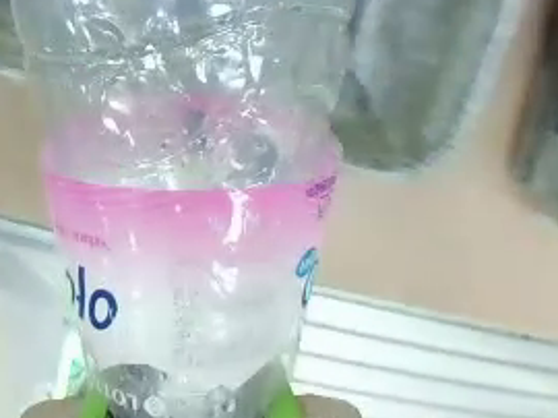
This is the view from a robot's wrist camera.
Q: Tell me how far into the scene the spot at (478, 207) sits, measured from the camera. In cm, please. No need to be exact. Number only.
A: 44
Q: Tell me how far into the scene the spot at (509, 352) sits, measured from the camera. In cm, please. No need to be exact. Number only.
A: 68
Q: Tell me how far into the scene the spot at (538, 152) sits, measured from the camera. In cm, please. No need to be exact. Number only.
A: 42
Q: Tell me how far into the scene the spot at (463, 63) sits, measured from the camera. In cm, please. No need to be exact. Number only.
A: 33
Q: Tell me how far into the scene the spot at (242, 131) sits, measured from the camera. In cm, please. No need to be exact. Number only.
A: 10
Q: Tell me how far into the scene the spot at (269, 334) sits, measured from the camera. In cm, please. No need to be exact. Number only.
A: 11
